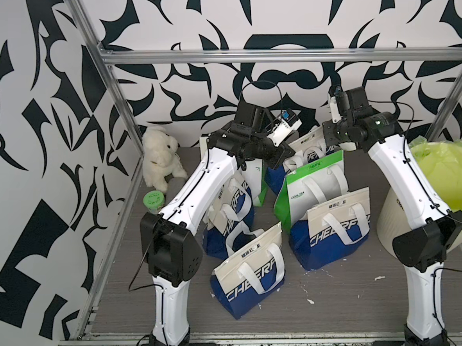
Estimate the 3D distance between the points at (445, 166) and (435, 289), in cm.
42.6
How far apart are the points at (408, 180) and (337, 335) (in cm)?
49.7
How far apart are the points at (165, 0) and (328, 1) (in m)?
0.47
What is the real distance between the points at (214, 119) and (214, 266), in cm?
69.7
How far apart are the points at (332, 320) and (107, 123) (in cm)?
97.3
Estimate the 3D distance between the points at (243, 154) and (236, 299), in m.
0.35
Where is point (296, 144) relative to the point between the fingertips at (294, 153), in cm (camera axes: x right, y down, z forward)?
0.4, -2.2, -1.8
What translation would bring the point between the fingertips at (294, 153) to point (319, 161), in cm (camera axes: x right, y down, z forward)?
7.2, 2.2, 0.7
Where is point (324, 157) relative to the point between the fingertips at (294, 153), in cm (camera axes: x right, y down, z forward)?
8.8, 1.2, 1.5
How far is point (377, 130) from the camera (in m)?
0.59
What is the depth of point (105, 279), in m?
0.91
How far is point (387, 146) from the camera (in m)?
0.58
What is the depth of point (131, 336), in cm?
80.3
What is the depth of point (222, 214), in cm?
78.7
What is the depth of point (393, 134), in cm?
59.2
